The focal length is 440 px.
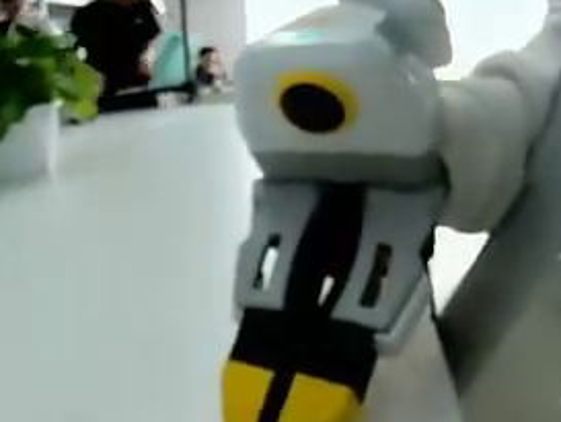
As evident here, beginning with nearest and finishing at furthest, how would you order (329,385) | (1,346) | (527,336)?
(329,385) → (527,336) → (1,346)

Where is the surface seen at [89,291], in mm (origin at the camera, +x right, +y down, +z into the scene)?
(-135, 52, 285)

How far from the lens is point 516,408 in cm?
17.7

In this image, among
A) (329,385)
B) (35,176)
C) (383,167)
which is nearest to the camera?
(329,385)

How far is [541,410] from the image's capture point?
164 mm

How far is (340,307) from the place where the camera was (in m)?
0.150

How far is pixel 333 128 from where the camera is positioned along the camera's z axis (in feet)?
0.502

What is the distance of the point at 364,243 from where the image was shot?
0.532 ft

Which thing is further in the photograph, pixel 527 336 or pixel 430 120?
pixel 527 336

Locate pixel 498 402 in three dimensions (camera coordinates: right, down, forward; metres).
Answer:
(0.115, 0.091, 0.190)

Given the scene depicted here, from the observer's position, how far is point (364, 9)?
0.148 metres

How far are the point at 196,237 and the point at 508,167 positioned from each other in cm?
25.8

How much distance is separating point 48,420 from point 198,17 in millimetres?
5338

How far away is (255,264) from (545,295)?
153mm

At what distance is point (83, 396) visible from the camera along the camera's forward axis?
18.3 centimetres

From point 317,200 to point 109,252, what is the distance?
23.6 cm

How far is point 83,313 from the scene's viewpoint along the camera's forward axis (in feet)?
0.843

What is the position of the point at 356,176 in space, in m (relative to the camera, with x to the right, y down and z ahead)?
(0.030, -0.015, 0.173)

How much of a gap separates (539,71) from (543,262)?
12.1cm

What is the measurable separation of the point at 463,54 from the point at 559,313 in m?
5.090

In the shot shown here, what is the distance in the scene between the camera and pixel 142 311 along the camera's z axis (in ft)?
0.850

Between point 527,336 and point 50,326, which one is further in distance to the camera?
point 50,326

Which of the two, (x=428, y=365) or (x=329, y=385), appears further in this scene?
(x=428, y=365)
